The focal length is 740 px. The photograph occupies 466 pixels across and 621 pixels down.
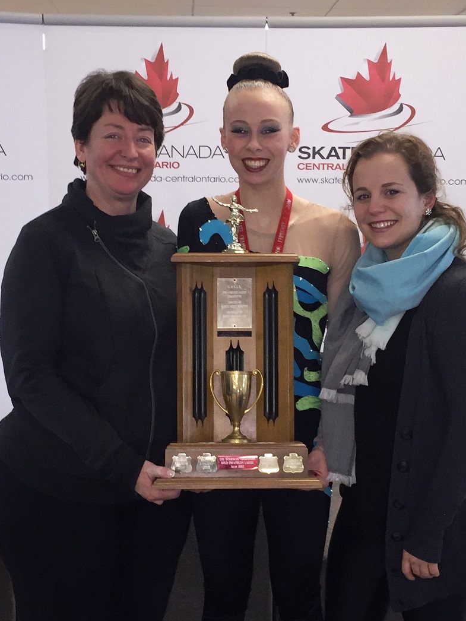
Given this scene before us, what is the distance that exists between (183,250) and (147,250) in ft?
0.41

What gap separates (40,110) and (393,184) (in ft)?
7.83

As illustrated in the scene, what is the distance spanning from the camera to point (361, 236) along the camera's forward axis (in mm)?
3759

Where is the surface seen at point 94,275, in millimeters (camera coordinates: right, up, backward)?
(-276, 69, -1486)

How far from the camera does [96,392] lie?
1489 millimetres

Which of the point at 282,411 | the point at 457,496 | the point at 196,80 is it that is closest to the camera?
the point at 457,496

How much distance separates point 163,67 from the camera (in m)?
3.48

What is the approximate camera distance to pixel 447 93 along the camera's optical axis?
3507 mm

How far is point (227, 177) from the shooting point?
3.56 m

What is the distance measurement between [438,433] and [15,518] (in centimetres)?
87

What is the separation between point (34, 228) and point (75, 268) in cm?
12

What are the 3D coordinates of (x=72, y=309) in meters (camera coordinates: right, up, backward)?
(-0.32, 0.00, -1.47)

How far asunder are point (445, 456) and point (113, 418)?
67 cm

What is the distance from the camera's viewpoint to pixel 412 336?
4.87 feet

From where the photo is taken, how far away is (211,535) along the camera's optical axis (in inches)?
65.9

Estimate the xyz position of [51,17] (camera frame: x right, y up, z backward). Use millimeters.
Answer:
(-818, 1322, -3417)

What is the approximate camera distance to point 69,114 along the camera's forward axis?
3.50 m

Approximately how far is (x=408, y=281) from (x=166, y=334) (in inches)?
20.4

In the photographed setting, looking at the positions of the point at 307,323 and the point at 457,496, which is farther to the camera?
the point at 307,323

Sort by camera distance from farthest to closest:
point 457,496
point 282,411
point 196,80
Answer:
1. point 196,80
2. point 282,411
3. point 457,496

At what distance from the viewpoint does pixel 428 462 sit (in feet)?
4.83
